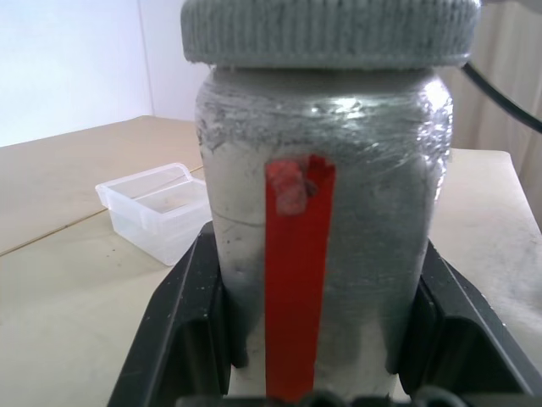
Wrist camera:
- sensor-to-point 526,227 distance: 0.31m
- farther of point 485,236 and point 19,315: Point 485,236
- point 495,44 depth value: 0.81m
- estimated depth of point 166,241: 0.25m
